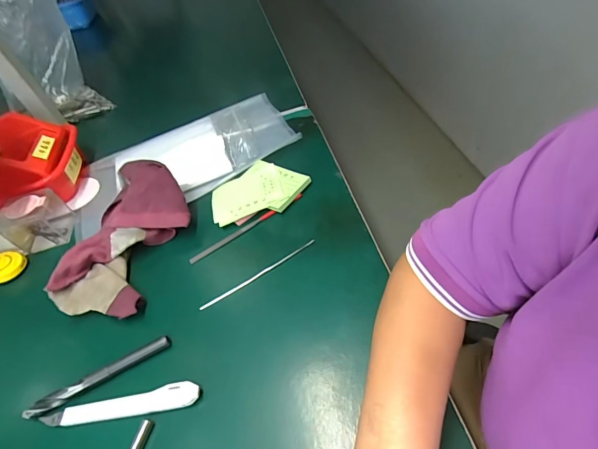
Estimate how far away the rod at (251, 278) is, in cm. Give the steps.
Opposite edges: (199, 310), (315, 241)
Physical size ≈ 15.2 cm
Size in the image = √((315 − 199)² + (310 − 241)²) = 135 px
Focal length ≈ 370 px
Depth = focal length × physical size ÷ size in the image = 370 × 15.2 ÷ 135 = 41.7 cm
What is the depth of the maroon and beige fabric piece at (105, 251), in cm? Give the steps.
Opposite edges: (166, 166), (68, 315)
Physical size ≈ 21.4 cm
Size in the image = √((166 − 68)² + (315 − 166)²) = 178 px
Depth = focal length × physical size ÷ size in the image = 370 × 21.4 ÷ 178 = 44.5 cm
